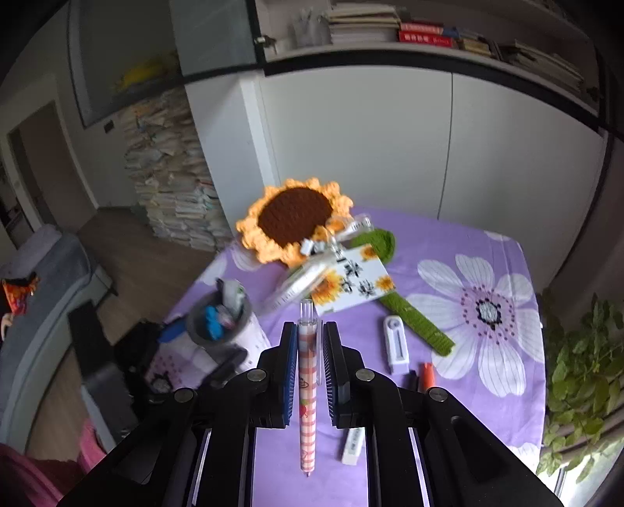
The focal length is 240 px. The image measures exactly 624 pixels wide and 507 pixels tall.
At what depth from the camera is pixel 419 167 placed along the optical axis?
1.817ft

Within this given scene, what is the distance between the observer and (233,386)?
7.1 cm

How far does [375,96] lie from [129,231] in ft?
7.108

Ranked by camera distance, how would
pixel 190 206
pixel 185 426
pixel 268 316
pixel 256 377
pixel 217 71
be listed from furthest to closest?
pixel 190 206 > pixel 217 71 > pixel 268 316 > pixel 256 377 > pixel 185 426

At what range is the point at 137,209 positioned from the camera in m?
1.530

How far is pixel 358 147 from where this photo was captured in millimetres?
585

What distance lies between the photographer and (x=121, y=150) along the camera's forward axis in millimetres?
1461

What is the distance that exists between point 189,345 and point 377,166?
23.95 inches

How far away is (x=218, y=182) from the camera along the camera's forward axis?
78.6 centimetres

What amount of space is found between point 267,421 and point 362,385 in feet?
0.112

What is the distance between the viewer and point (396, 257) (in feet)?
1.233

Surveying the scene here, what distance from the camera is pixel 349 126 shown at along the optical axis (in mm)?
550

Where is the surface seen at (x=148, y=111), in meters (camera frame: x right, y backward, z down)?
(-0.765, -0.762, -0.731)

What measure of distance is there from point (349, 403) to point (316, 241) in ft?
0.959

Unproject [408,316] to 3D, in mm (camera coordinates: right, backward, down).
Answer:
(121, -276, 62)

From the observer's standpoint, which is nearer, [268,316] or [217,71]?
[268,316]

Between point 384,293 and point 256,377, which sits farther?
point 384,293

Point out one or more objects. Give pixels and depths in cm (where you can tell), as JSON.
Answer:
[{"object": "card", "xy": [351, 281], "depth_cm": 31.6}, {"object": "cup", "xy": [218, 324], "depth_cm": 18.9}, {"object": "pink checked pen", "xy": [307, 390], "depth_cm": 11.4}, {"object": "plant", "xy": [585, 371]}]
